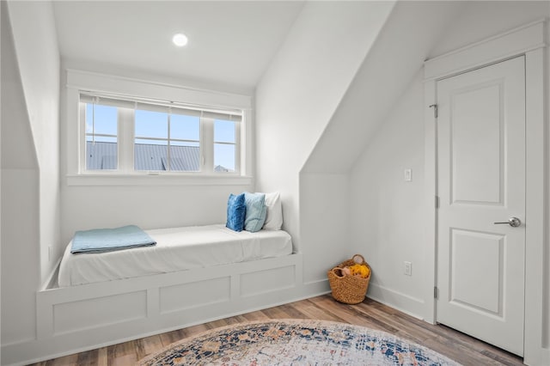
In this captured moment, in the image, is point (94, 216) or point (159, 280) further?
point (94, 216)

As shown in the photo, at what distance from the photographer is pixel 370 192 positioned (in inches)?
120

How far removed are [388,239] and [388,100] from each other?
47.5 inches

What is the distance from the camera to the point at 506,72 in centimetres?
204

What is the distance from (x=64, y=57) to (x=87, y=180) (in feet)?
3.54

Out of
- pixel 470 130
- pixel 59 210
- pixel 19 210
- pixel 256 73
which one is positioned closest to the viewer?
pixel 19 210

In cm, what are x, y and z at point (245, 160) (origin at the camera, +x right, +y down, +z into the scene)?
(-34, -26, 369)

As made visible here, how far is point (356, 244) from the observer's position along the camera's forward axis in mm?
3197

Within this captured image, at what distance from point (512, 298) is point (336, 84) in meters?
1.88

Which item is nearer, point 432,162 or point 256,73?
point 432,162

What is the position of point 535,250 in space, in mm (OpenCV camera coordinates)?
(1537, 397, 1895)

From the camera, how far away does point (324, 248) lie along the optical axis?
3127mm

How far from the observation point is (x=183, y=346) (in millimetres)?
2113

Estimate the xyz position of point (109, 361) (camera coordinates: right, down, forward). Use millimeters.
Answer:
(-1008, 1086, 1959)

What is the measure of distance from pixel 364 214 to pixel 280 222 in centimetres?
82

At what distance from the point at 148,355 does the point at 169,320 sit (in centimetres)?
35

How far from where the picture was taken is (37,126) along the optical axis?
1864 mm

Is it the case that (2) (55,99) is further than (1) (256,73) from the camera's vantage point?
No

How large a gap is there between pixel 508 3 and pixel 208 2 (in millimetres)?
2150

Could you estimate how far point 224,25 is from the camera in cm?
289

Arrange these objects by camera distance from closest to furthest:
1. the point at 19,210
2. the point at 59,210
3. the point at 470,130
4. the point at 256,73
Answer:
the point at 19,210
the point at 470,130
the point at 59,210
the point at 256,73

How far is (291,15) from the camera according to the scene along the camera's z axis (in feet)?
9.74

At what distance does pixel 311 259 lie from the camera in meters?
3.06
